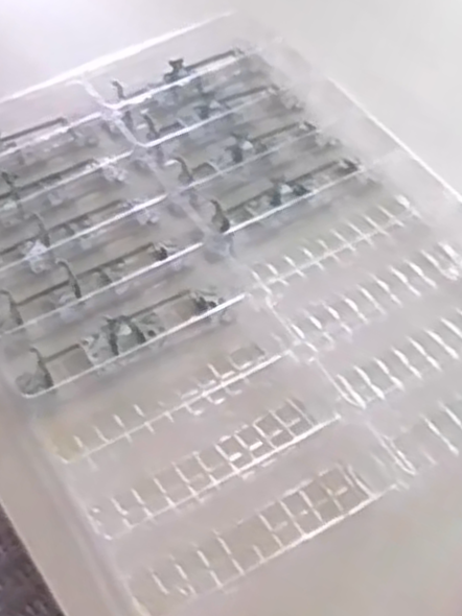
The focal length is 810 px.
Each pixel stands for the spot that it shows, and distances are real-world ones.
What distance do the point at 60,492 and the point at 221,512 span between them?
96 mm

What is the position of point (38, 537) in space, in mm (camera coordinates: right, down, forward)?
(-113, 134, 458)

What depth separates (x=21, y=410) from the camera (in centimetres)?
49.9

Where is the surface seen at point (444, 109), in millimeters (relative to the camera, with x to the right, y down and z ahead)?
(166, -155, 669)

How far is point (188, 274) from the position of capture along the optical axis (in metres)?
0.572

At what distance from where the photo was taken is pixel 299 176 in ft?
2.083

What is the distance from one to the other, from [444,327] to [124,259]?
222 millimetres

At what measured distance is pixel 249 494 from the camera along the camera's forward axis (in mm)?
468

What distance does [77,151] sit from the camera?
63.8cm

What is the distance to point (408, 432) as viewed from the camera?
505 millimetres

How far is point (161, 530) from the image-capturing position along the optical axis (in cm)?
45.4

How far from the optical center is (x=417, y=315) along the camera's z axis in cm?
55.7

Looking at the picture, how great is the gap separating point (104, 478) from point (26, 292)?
15.0cm

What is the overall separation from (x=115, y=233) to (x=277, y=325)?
0.139 meters

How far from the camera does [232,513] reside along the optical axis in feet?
1.523

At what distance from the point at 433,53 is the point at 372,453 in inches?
15.04

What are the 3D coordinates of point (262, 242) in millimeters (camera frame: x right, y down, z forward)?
(21, -46, 589)
